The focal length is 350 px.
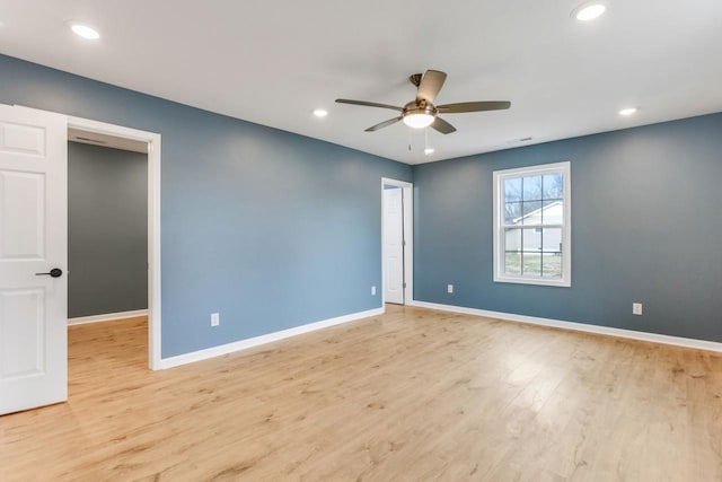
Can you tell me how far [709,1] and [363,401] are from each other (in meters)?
3.34

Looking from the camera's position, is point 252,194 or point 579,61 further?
point 252,194

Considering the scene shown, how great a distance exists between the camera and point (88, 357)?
3.63 meters

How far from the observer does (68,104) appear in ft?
9.22

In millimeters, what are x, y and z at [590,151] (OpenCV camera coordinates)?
(3010, -1169, 4531)

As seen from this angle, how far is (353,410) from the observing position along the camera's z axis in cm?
250

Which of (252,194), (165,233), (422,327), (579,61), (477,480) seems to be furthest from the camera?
(422,327)

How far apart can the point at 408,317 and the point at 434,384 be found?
97.5 inches

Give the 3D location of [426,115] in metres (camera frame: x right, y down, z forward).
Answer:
(0.51, -0.96, 2.64)

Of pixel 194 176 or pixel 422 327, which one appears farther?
pixel 422 327

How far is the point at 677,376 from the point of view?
10.1ft

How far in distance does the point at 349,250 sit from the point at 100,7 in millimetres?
3752

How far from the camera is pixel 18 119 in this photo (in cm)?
246

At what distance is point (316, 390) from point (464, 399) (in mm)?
1173

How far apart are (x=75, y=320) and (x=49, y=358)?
2.98 m

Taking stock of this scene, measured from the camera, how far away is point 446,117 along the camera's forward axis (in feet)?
12.7

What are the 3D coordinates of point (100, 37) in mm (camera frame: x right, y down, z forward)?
(-1762, -1376, 2342)

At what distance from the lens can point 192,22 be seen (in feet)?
7.16

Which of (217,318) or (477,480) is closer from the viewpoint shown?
(477,480)

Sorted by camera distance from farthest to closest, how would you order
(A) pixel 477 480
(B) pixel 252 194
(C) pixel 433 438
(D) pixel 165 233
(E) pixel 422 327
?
(E) pixel 422 327
(B) pixel 252 194
(D) pixel 165 233
(C) pixel 433 438
(A) pixel 477 480

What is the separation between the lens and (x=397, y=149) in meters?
5.24

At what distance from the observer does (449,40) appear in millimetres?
2346

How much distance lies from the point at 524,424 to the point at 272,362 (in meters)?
2.28
